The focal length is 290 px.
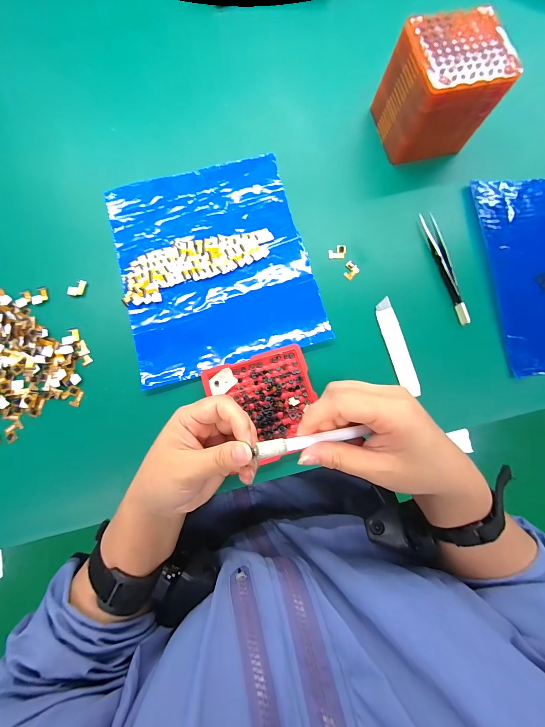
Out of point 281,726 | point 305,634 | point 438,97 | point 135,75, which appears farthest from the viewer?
point 135,75

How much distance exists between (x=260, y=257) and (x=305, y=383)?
0.468 ft

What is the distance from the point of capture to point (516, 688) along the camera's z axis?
155 millimetres

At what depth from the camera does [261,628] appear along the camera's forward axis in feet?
0.622

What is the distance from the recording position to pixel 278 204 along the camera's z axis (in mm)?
325

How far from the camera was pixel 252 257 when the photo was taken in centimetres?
31.0

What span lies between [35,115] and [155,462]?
44.0 cm

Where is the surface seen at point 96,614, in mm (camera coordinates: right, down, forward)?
(-137, 194, 214)

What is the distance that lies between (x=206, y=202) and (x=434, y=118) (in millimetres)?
240

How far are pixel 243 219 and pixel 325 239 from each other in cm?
9.2

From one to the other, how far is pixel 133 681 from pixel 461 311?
16.43 inches

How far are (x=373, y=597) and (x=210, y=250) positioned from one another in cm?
33.3

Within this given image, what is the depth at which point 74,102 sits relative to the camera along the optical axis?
1.143ft

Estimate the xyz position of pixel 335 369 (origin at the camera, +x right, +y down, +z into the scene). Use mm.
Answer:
(62, 6, 294)

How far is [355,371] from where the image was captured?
296 millimetres

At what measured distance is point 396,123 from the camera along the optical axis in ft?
1.050

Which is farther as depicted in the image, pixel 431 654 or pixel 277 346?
pixel 277 346

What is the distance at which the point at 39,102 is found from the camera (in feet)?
1.123

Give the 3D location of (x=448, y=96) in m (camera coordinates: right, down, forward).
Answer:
(0.160, -0.243, 0.278)

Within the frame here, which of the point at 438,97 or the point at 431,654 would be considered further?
the point at 438,97

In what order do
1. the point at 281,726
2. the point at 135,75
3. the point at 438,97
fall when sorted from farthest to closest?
1. the point at 135,75
2. the point at 438,97
3. the point at 281,726

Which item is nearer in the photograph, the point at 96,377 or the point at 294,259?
the point at 96,377

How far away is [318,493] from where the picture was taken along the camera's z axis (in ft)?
1.140
